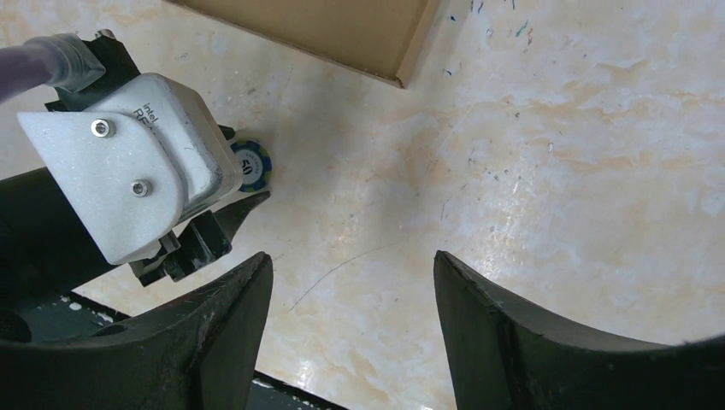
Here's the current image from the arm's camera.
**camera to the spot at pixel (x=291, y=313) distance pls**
I'd say 29.8 cm.

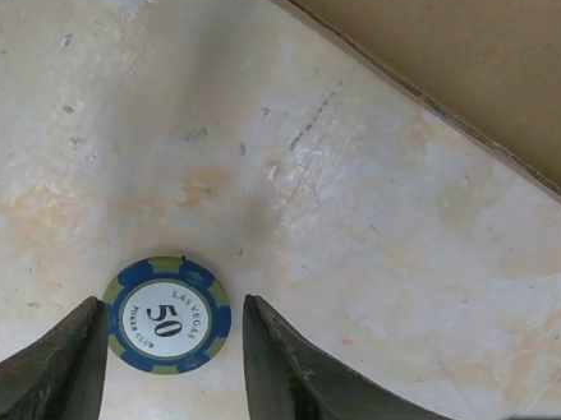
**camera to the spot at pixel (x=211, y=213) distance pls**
I'd say 15.7 cm.

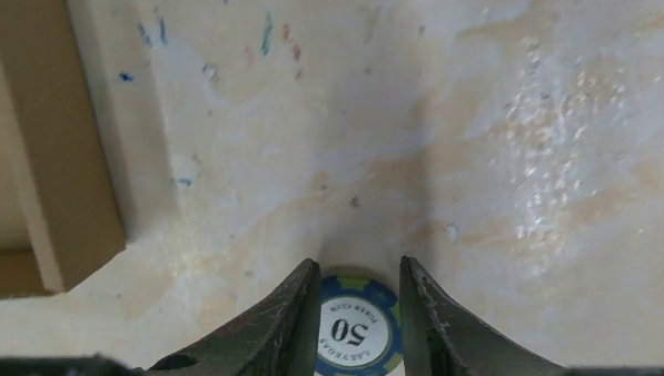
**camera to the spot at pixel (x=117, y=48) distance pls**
I'd say 14.4 cm.

